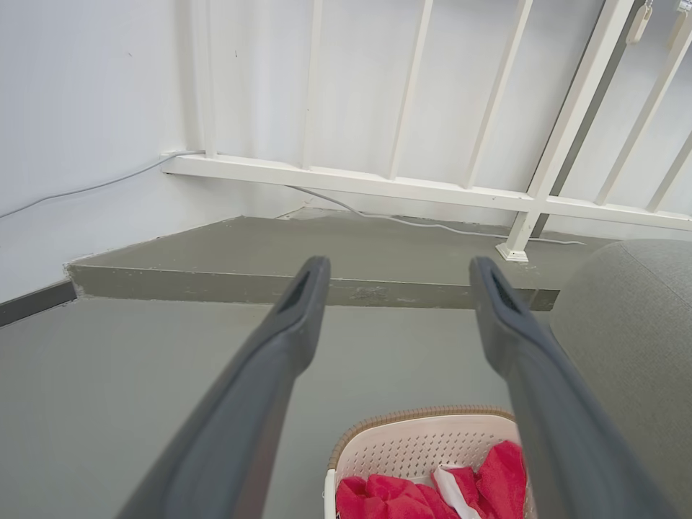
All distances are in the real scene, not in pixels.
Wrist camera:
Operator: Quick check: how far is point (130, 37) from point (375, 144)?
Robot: Around 59.5 cm, point to point.
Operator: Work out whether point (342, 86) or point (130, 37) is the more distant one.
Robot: Point (342, 86) sits farther back.
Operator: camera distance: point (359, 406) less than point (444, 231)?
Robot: Yep
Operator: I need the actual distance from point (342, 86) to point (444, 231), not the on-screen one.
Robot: Looks like 48.0 cm.
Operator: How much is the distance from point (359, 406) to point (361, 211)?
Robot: Around 58.9 cm, point to point.
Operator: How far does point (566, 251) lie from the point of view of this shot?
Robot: I'd estimate 100.2 cm.
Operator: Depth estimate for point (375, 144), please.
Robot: Depth: 98.9 cm.
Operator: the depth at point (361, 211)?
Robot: It's 104.2 cm away.
